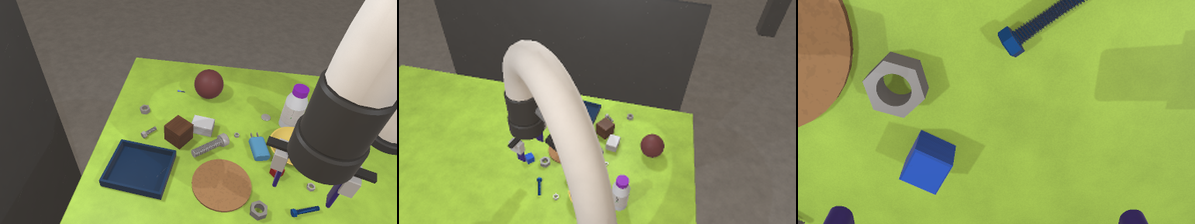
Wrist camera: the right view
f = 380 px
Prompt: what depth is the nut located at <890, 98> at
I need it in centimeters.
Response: around 18.3 cm

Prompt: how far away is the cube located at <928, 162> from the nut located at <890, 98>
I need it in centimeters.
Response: around 3.7 cm

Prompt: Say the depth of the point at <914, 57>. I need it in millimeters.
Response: around 181 mm

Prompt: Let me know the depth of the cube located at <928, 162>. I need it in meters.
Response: around 0.184 m

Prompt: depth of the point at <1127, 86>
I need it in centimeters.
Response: around 19.0 cm

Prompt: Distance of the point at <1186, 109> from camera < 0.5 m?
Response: yes

